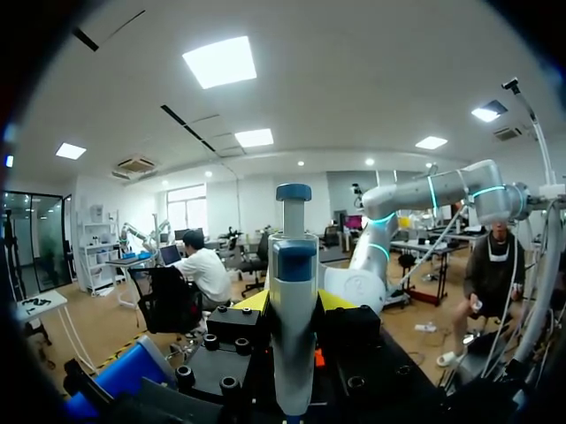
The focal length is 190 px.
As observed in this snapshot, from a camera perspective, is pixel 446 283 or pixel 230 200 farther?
pixel 230 200

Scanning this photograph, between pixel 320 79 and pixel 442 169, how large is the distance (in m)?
5.326

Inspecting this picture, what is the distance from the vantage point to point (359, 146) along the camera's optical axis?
3.689m

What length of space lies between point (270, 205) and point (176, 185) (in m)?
2.949

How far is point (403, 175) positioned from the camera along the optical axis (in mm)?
5524

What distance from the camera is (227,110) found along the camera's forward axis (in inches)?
80.40

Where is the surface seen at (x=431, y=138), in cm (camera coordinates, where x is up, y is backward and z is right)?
(173.1, -283.3, 289.9)

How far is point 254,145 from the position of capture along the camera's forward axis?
3211mm

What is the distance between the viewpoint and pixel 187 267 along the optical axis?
163.2 centimetres

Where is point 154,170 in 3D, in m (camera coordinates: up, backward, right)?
(1.209, -3.510, -3.309)

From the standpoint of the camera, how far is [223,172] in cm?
449.2

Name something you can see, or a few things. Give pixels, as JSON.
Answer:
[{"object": "pipette", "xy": [292, 309]}]

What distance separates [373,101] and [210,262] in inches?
110.23

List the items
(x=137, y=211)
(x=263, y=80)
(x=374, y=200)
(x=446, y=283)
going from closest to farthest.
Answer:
(x=374, y=200) < (x=263, y=80) < (x=446, y=283) < (x=137, y=211)

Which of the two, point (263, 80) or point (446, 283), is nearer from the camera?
point (263, 80)

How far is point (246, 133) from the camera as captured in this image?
2724 mm

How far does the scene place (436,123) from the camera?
2.205 m

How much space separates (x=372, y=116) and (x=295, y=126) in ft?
4.112
